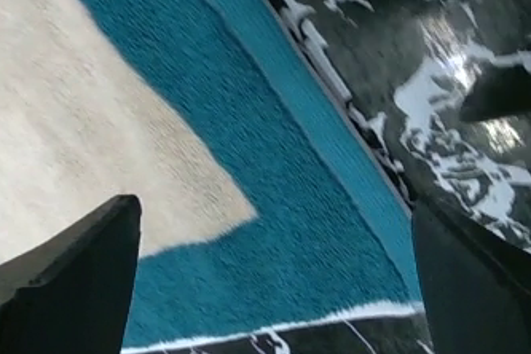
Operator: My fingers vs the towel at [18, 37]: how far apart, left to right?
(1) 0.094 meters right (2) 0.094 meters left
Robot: 2
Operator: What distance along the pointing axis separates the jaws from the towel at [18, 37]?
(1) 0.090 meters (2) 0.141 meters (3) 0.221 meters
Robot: 1
